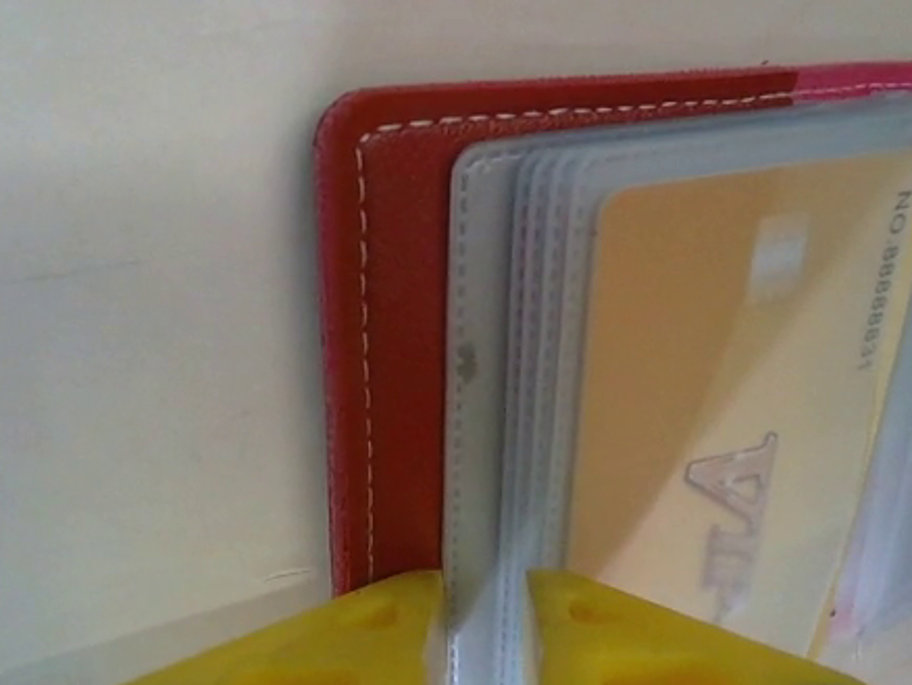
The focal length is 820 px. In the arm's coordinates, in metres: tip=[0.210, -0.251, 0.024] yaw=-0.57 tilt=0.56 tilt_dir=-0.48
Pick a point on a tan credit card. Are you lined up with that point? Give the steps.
Tan credit card: at (748, 292)
Where the gripper would land: (483, 611)
Error right in the picture ≈ 0.034 m
Error up in the picture ≈ 0.032 m
Picture right, in the arm's axes = (cos(yaw), sin(yaw)) = (cos(-0.57), sin(-0.57)) = (0.842, -0.540)
Picture up, in the arm's axes = (-sin(yaw), cos(yaw)) = (0.540, 0.842)
Move = error right × picture right + error up × picture up = 0.034 × (0.842, -0.540) + 0.032 × (0.540, 0.842) = (0.046, 0.009) m
Goal = tip + move = (0.210, -0.251) + (0.046, 0.009) = (0.256, -0.242) m
Length of the move = √(0.046² + 0.009²) = 0.047 m
Lined up (within 0.02 m)? 0.047 ≥ 0.02, so no
